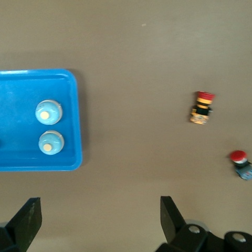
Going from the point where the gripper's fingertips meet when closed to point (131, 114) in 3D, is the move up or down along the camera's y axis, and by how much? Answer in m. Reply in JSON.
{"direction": "up", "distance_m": 0.091}

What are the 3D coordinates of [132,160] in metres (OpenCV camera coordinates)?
(0.018, 0.095, 0.567)

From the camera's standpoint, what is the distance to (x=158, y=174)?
581mm

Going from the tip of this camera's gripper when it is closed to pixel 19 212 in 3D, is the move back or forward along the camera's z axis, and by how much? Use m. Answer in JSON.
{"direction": "back", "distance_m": 0.041}

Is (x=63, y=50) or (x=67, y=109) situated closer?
(x=63, y=50)

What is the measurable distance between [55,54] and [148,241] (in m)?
0.617

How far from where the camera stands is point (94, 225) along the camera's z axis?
62.5 centimetres

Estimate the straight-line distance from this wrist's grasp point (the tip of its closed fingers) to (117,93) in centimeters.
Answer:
37.8

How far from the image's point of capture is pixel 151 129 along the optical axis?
0.543m

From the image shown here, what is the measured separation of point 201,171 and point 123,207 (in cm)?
25.0

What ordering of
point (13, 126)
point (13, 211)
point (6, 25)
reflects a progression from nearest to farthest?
point (6, 25) < point (13, 126) < point (13, 211)

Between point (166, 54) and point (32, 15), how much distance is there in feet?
1.073

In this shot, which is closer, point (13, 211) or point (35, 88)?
point (35, 88)

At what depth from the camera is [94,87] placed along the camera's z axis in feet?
1.663

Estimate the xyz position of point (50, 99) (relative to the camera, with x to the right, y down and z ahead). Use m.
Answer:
(-0.193, -0.069, 0.509)

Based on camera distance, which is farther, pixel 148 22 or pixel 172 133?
pixel 172 133

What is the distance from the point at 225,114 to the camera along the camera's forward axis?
21.18 inches

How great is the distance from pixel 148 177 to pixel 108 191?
12.3 cm

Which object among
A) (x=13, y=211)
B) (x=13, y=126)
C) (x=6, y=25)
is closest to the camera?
(x=6, y=25)

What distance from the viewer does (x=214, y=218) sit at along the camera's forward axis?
0.630 metres

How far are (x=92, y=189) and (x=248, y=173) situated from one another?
429 mm

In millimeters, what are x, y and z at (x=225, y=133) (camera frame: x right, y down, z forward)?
(262, 20, 553)

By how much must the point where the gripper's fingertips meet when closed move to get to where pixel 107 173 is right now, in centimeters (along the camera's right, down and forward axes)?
(-3.1, 7.3, 41.3)

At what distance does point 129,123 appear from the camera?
0.537 metres

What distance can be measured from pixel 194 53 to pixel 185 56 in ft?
0.076

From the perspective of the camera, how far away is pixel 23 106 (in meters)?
0.512

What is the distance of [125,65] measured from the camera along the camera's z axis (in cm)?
49.5
